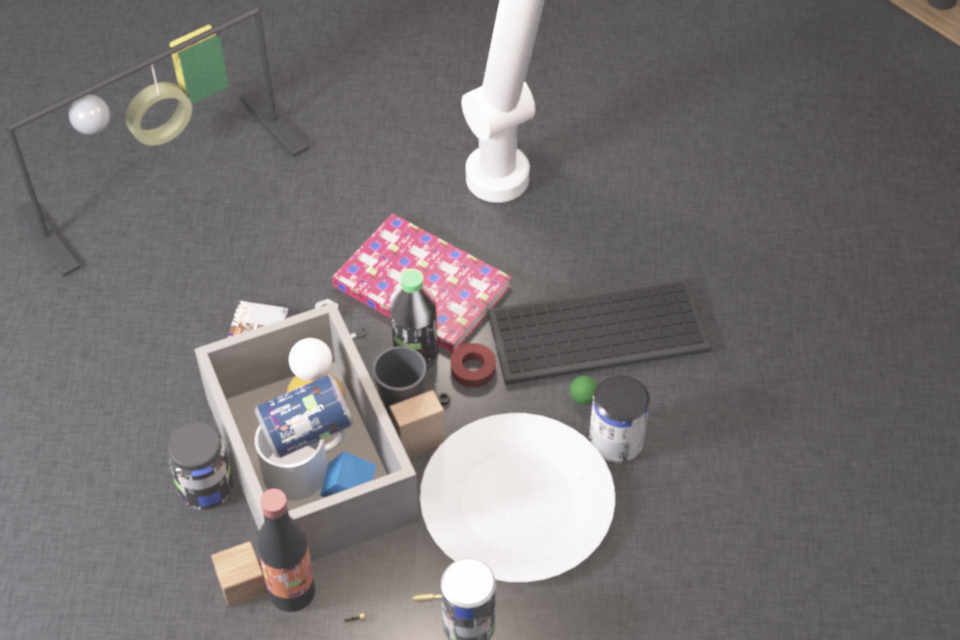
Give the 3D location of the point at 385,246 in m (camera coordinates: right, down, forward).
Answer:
(-0.141, -0.110, 2.333)

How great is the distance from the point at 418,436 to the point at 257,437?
0.706ft

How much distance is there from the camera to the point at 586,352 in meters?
2.225

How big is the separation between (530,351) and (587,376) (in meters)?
0.098

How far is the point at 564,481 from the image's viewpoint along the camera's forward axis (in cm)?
210.8

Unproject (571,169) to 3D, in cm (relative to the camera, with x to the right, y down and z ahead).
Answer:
(14.4, -23.7, 245.5)

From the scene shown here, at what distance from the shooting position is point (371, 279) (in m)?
2.295

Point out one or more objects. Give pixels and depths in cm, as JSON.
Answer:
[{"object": "cup", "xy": [399, 375], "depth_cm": 215.0}, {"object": "bottle", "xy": [415, 317], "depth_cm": 212.1}]

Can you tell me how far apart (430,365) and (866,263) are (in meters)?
0.677

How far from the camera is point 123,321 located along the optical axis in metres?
2.277

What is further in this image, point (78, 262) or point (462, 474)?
point (78, 262)

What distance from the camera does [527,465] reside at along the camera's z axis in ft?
6.966

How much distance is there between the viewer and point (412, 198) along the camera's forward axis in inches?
95.25

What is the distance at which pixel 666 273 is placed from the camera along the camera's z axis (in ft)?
7.641

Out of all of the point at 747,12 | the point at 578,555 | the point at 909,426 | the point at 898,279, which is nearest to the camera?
the point at 578,555

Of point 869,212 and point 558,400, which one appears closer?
point 558,400

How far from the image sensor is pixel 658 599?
6.583 ft

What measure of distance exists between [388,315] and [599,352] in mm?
313
